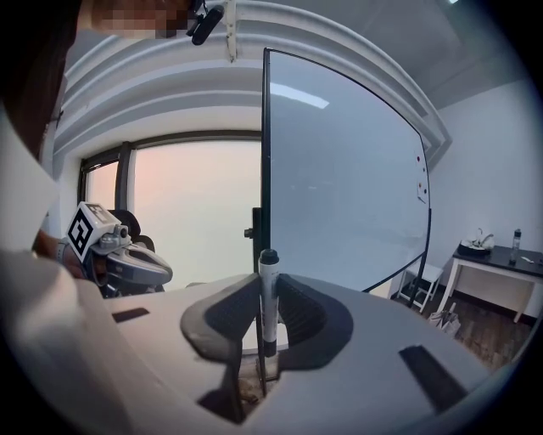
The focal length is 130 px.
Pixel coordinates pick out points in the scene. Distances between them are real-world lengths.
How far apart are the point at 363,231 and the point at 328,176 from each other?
0.730ft

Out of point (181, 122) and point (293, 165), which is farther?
point (181, 122)

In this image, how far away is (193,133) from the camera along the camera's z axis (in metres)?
0.870

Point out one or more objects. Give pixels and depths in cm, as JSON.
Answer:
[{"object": "black cap", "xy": [269, 256], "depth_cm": 10.2}, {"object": "large whiteboard", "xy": [339, 170], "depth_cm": 33.4}]

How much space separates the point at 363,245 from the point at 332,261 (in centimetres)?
14.2

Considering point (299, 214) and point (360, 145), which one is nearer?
point (299, 214)

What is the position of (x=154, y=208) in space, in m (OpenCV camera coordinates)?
(-1.005, -0.051, 0.874)

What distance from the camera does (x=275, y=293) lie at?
0.340 ft

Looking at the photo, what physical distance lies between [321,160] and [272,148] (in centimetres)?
13.7

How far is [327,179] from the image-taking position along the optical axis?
324 mm

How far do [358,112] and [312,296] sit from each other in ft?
1.993

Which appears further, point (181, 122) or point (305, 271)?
point (181, 122)

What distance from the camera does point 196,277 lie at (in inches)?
37.90

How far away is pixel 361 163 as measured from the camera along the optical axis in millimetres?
358

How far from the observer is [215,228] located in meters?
0.998

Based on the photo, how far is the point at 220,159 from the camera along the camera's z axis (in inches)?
38.92

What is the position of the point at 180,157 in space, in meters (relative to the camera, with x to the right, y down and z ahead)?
(-0.790, -0.489, 0.913)

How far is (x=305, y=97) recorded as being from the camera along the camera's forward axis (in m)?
0.301
